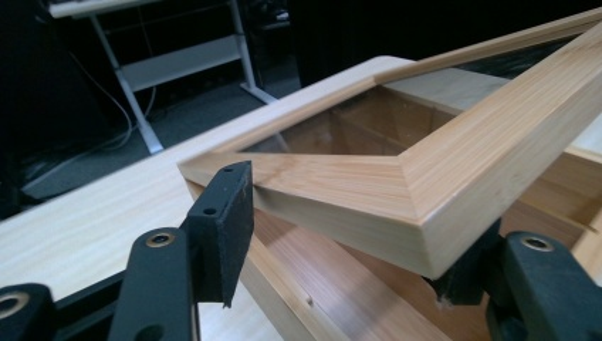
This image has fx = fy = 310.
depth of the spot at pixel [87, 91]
1516 millimetres
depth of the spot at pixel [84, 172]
1605 millimetres
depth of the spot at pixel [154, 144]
1669 millimetres
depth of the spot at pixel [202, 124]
1923 millimetres
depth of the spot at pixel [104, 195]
372 millimetres
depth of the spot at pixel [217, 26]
1943 millimetres
